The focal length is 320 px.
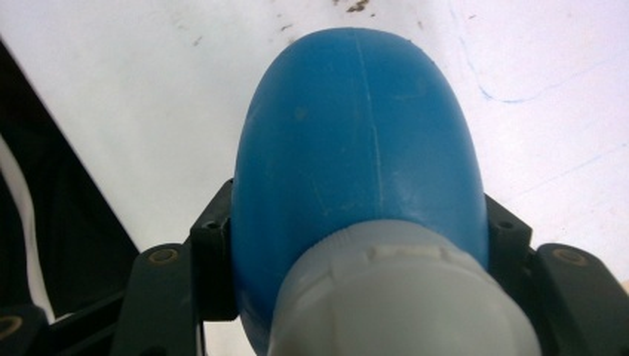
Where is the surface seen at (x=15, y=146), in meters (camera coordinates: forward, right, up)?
(0.329, -0.307, 0.032)

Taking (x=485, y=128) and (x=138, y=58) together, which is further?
(x=485, y=128)

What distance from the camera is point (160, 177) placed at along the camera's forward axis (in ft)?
0.821

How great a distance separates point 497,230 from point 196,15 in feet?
0.766

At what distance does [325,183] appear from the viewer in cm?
6.9

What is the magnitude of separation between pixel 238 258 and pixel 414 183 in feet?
0.148

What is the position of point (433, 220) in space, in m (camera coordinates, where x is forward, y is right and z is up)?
(0.070, 0.026, -0.009)

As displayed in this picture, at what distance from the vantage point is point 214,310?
3.19 inches

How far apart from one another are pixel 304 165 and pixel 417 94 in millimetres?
33

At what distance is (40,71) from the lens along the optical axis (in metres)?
0.230

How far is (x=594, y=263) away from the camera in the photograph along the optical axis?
69 mm

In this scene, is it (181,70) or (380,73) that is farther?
(181,70)

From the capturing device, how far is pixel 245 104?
0.794 ft

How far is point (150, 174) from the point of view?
0.250 meters

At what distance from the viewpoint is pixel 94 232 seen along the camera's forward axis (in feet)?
1.158

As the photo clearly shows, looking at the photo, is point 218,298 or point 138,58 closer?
point 218,298

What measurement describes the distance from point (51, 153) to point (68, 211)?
0.067 metres

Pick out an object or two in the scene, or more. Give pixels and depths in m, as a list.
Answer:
- blue bottle [359, 149]: 0.070 m
